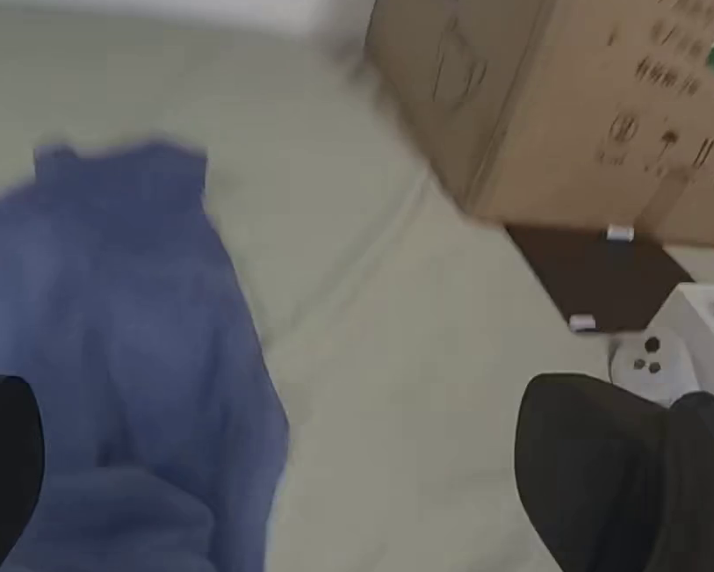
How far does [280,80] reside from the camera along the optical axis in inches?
26.54

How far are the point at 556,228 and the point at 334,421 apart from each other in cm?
38.3

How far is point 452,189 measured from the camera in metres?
0.558

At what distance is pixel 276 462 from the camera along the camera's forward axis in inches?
10.87

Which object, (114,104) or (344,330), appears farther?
(114,104)

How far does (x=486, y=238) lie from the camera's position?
0.517 m

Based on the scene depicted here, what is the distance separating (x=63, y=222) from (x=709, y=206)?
768mm

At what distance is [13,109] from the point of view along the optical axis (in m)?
0.434

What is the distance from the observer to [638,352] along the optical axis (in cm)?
39.7

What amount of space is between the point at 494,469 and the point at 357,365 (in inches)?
4.70

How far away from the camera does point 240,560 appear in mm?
231

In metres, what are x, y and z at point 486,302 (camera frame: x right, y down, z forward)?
(0.115, 0.018, 0.441)

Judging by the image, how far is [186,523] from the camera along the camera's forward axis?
231mm

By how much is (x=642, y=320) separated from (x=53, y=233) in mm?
548

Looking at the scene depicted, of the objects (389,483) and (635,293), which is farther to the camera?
(635,293)

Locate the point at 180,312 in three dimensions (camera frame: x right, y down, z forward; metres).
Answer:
(-0.115, 0.020, 0.318)

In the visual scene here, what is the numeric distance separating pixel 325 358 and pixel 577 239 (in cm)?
37.1

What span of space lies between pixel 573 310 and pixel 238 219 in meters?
0.327

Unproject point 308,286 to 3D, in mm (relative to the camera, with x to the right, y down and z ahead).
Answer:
(-37, 1, 393)

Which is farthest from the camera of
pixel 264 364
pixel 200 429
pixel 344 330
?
pixel 344 330

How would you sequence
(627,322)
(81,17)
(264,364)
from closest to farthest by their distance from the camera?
1. (264,364)
2. (627,322)
3. (81,17)

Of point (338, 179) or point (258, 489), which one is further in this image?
point (338, 179)

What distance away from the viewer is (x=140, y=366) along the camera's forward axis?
0.290 m
